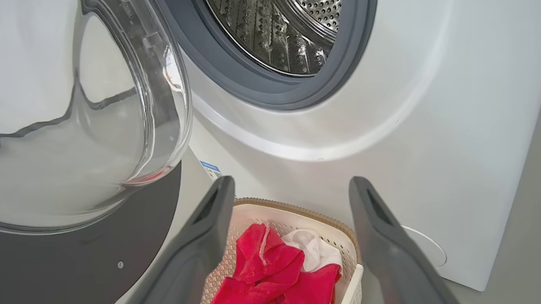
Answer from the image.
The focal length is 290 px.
> In terms of depth, which comes first from the camera: the point at x=301, y=135 or the basket at x=283, y=209?
The point at x=301, y=135.
> So how far is the basket at x=283, y=209 from the point at x=212, y=45?
30.7cm.
